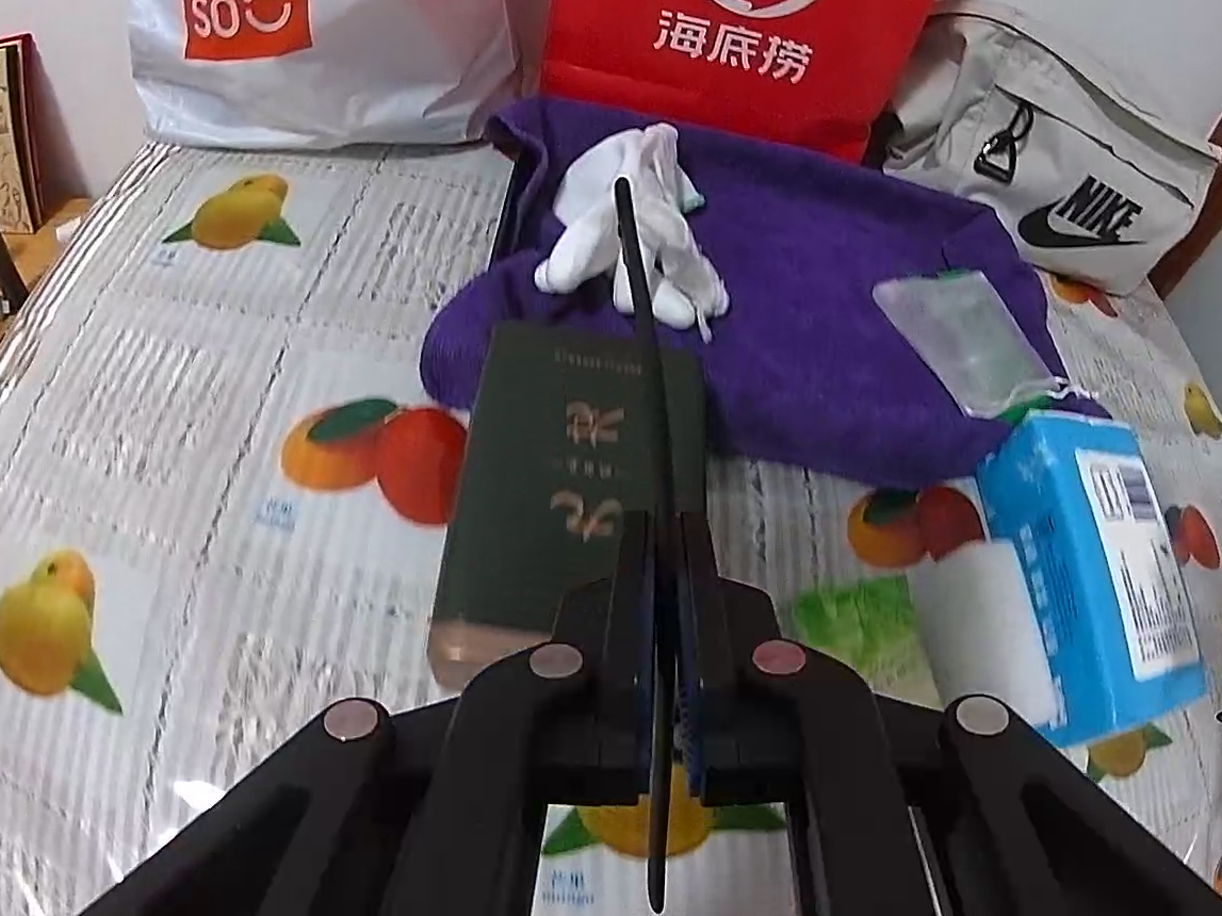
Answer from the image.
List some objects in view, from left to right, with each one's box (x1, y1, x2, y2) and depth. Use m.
1. purple towel: [421, 97, 1064, 488], 0.331 m
2. dark green book: [428, 323, 705, 687], 0.200 m
3. white glove: [534, 124, 729, 340], 0.322 m
4. green packet: [792, 575, 941, 709], 0.221 m
5. clear plastic pouch: [873, 271, 1069, 418], 0.370 m
6. white Nike bag: [884, 0, 1220, 294], 0.411 m
7. white paper roll: [907, 540, 1059, 726], 0.216 m
8. blue box: [976, 411, 1206, 747], 0.249 m

